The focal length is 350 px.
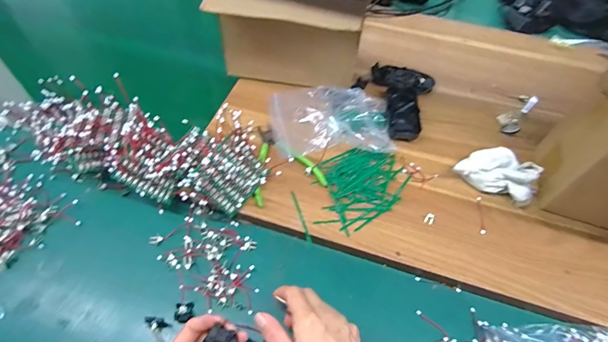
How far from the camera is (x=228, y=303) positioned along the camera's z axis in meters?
0.438

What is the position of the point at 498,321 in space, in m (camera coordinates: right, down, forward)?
(0.244, 0.189, 0.436)

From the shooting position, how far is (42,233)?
1.588ft

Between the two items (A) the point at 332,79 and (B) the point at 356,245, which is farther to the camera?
(A) the point at 332,79

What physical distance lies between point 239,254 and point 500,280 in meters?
0.342

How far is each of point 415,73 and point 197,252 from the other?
50.1 centimetres

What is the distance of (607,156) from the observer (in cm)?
39.2

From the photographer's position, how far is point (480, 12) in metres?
0.878

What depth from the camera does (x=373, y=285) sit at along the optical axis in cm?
45.6

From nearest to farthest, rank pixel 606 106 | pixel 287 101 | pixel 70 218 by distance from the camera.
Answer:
pixel 606 106 < pixel 70 218 < pixel 287 101

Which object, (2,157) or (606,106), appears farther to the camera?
(2,157)

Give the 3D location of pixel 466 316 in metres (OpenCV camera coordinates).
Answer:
(0.206, 0.184, 0.440)

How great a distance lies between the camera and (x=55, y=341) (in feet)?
1.352

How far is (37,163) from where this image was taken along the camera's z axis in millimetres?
537

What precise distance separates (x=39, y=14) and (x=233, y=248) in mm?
1145

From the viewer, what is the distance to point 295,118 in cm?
57.5

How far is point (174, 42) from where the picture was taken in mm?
1174

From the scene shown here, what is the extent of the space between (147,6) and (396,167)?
3.215 ft

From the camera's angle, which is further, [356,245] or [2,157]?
[2,157]

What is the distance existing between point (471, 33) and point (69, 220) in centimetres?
83.0

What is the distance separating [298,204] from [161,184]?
19.0 centimetres

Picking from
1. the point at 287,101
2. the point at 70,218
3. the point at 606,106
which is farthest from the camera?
the point at 287,101

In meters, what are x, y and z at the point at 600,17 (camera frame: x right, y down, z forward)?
(0.649, -0.335, 0.759)
